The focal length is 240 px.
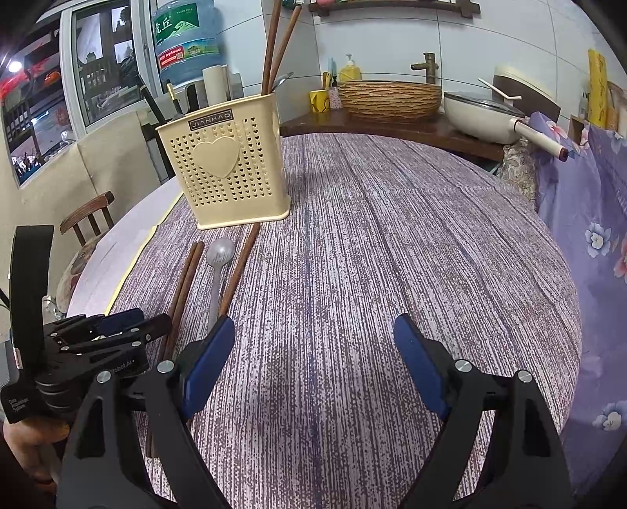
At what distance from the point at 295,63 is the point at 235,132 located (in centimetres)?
87.2

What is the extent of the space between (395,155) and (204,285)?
41.9cm

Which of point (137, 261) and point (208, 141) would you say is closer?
point (208, 141)

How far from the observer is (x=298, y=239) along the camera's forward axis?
0.266m

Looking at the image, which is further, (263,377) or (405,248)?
(405,248)

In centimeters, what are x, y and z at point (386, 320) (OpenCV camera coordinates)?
(5.7, 5.3, 17.8)

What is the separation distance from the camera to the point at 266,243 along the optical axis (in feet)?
0.874

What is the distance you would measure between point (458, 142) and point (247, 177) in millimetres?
603

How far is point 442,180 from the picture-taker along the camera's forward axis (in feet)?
1.133

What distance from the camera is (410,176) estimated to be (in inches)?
14.13

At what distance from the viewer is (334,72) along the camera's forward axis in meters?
0.913

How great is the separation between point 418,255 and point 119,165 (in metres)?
1.068

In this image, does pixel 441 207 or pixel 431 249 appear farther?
pixel 441 207

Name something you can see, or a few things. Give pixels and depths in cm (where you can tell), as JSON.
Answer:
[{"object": "utensils", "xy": [218, 270], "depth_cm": 24.0}, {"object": "flowered purple cloth", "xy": [588, 219]}, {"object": "white pan", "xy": [486, 116], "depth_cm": 44.3}, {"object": "woven basket", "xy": [388, 100], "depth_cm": 59.3}]

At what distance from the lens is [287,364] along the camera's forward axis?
0.525 feet

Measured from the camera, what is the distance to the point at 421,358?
81 millimetres

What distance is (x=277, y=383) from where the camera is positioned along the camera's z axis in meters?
0.149

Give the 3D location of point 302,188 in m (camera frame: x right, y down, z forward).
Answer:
(-0.018, -0.098, 0.358)
